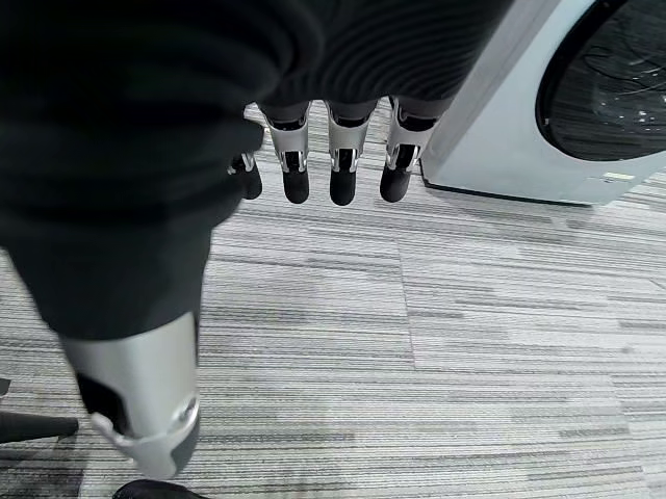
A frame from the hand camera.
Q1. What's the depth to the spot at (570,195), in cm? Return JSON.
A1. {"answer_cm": 83.6}

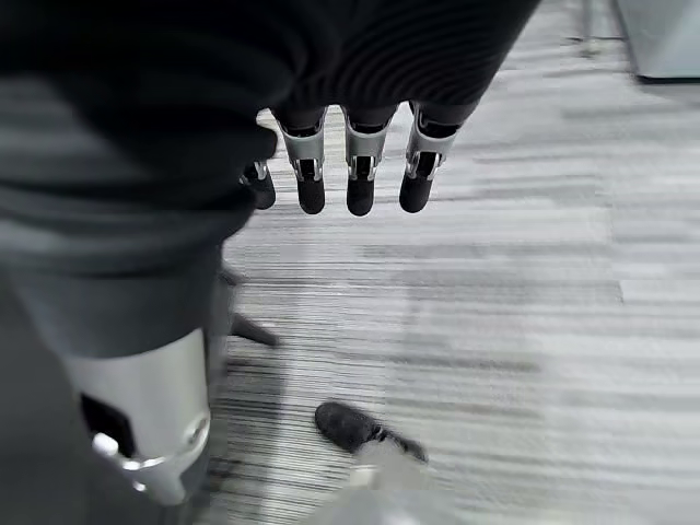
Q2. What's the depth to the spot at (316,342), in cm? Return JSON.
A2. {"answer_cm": 63.3}

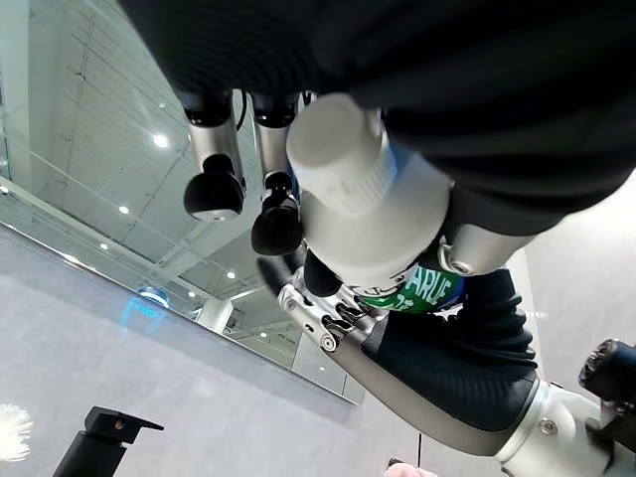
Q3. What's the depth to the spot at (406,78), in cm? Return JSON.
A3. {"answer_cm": 5.0}

